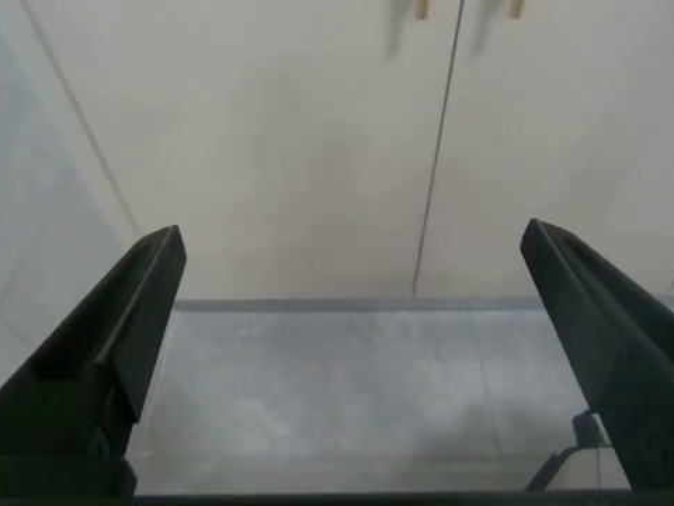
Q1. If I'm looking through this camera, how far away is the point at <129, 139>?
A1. Approx. 50.2 centimetres

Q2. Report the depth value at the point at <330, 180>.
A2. Approx. 55.8 centimetres

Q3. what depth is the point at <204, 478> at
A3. Approx. 63.9 centimetres

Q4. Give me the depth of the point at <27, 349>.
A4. Approx. 44.3 centimetres

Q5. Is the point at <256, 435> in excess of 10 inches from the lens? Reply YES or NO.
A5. YES

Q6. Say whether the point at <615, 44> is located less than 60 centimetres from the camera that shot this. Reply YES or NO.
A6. YES

